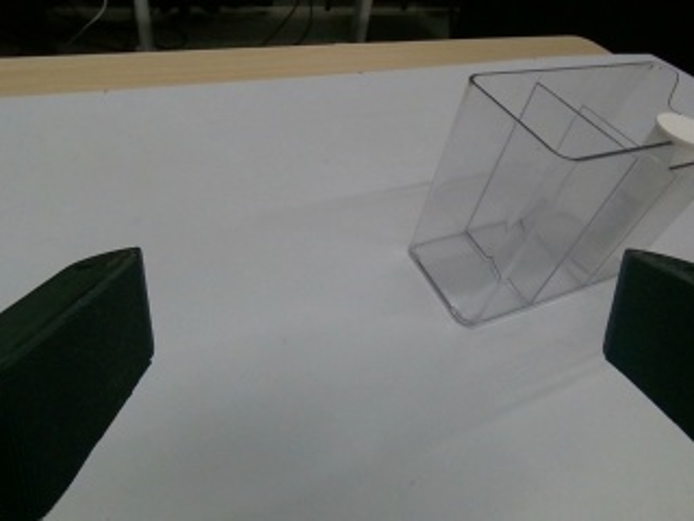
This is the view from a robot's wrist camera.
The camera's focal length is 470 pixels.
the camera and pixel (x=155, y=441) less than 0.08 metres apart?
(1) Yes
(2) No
2
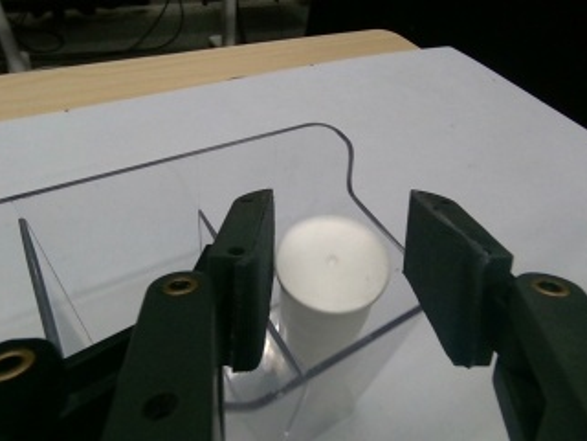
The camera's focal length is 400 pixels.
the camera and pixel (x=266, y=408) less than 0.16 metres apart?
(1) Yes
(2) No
1
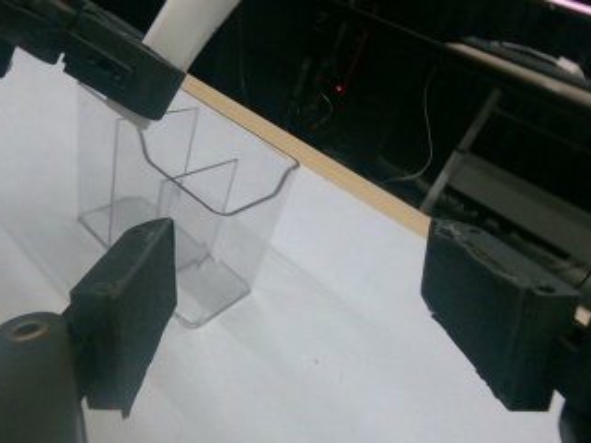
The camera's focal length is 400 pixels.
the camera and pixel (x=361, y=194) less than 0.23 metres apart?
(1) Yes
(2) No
2
